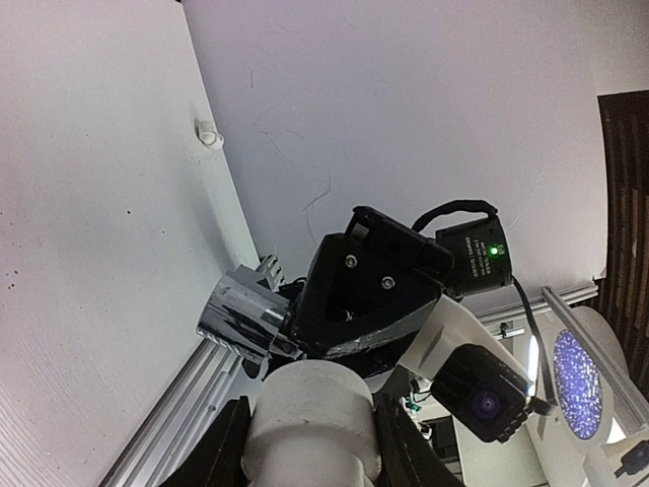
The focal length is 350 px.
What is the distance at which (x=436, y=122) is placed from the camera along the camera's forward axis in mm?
732

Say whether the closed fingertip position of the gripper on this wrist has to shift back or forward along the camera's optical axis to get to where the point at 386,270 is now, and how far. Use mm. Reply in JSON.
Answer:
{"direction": "forward", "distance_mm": 78}

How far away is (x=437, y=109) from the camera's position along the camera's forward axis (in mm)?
721

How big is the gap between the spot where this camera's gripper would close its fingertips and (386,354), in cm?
7.9

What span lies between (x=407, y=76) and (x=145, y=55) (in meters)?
0.56

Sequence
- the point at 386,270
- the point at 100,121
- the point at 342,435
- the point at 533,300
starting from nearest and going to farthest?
the point at 342,435, the point at 386,270, the point at 100,121, the point at 533,300

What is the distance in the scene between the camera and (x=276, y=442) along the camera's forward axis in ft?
0.23

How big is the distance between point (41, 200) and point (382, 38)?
728mm

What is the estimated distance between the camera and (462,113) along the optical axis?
28.07 inches

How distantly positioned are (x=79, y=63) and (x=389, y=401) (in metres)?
0.54

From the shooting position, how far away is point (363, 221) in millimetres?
193

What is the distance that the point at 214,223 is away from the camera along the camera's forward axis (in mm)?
685

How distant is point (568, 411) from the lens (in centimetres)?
253.4

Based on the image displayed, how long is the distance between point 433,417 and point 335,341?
20.519 feet

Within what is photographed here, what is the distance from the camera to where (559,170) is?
708 millimetres

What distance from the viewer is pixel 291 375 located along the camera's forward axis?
0.299 ft

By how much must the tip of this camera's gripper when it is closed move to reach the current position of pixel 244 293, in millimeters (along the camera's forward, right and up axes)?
(37, -28, 30)

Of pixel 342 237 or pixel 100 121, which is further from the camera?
pixel 100 121

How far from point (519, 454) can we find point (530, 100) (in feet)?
17.06

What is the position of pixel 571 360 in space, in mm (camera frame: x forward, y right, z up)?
(2491, 2399, -1157)

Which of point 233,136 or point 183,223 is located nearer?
point 183,223

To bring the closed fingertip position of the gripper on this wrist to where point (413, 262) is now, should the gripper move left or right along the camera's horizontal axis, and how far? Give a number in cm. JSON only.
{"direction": "right", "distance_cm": 5.1}

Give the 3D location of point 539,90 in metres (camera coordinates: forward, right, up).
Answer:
(0.657, 0.537, 0.351)

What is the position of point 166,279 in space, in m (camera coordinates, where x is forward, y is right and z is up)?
(0.502, -0.232, -0.065)

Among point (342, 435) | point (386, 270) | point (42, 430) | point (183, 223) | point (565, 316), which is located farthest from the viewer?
point (565, 316)

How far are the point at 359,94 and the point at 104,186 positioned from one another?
57.1 centimetres

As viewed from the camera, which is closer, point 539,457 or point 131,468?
point 131,468
